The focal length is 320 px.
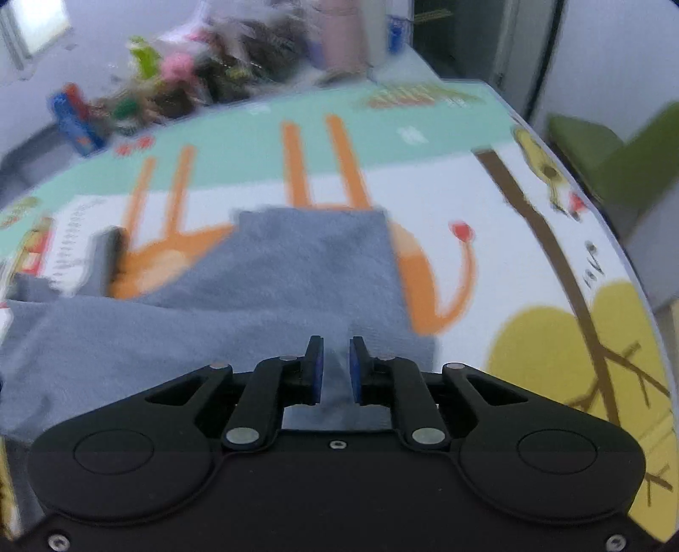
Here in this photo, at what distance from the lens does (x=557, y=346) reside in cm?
21.4

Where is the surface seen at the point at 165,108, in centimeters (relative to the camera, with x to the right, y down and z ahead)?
(-28.9, -27.5, 42.2)

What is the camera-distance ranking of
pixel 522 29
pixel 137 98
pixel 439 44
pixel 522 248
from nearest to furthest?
1. pixel 522 248
2. pixel 137 98
3. pixel 522 29
4. pixel 439 44

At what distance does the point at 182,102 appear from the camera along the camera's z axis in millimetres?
427

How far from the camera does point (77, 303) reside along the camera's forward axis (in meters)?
0.224

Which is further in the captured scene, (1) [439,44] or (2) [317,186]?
(1) [439,44]

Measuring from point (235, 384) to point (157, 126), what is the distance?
0.530 meters

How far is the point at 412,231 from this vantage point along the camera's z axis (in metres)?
0.283

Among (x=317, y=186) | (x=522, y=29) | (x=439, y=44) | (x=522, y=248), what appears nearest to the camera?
(x=522, y=248)

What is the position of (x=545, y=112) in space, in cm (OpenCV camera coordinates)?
(103.9, -81.8, 121.9)

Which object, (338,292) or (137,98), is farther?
(137,98)

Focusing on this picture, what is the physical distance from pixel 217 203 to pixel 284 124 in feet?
0.490

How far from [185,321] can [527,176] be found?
1.239 ft

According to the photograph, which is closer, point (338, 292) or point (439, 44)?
point (338, 292)

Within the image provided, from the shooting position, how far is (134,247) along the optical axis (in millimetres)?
312

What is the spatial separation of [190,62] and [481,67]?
185.5 cm

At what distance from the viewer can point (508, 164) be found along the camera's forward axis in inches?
12.80

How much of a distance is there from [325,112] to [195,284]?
0.294 metres

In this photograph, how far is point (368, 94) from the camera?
414 mm

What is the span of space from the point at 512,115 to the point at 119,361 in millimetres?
555

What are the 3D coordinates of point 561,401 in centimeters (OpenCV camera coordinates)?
(17.4, 10.1, 19.2)

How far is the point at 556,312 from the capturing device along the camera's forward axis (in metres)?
0.228

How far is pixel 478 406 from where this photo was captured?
0.063 m
